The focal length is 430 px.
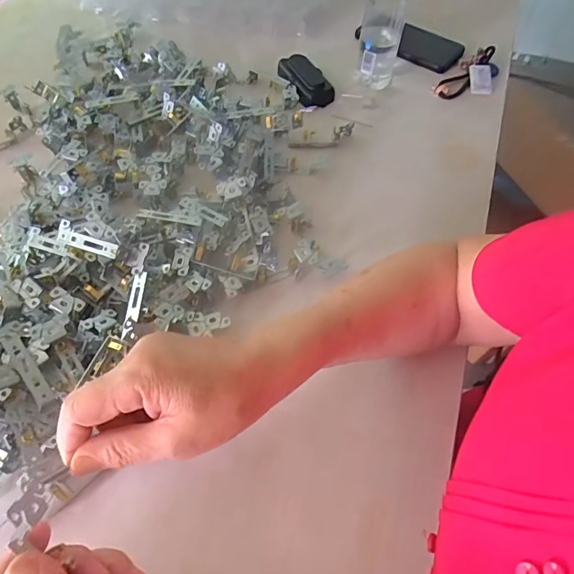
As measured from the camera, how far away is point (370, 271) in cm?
36.7

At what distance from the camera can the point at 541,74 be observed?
204.0 centimetres

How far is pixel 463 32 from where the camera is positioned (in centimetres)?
94.7

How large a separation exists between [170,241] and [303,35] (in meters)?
0.463

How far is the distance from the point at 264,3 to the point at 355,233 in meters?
0.453

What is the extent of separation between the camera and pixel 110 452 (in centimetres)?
25.2

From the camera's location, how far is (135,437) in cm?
25.1

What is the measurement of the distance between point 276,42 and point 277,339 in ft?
2.071

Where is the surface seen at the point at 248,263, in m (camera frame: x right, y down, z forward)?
(-0.042, -0.026, 0.471)

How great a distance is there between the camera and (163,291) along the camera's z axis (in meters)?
0.429

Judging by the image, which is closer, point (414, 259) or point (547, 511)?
point (547, 511)

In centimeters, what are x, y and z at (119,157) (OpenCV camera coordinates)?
(-21.5, -16.6, 54.4)

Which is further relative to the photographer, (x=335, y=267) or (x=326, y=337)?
(x=335, y=267)

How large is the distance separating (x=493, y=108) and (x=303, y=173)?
0.314m

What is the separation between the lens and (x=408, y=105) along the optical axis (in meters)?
0.660

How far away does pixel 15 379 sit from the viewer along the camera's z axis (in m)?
0.354

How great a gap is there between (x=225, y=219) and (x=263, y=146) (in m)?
0.138

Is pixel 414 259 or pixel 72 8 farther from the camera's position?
pixel 72 8

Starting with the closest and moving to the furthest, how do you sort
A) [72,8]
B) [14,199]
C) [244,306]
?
[244,306]
[14,199]
[72,8]

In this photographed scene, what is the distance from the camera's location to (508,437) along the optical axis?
26.5cm

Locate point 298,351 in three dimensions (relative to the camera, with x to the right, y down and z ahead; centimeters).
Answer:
(0.8, 4.4, 29.6)

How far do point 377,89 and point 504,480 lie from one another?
58.5cm

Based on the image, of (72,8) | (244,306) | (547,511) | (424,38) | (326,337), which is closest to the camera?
(547,511)
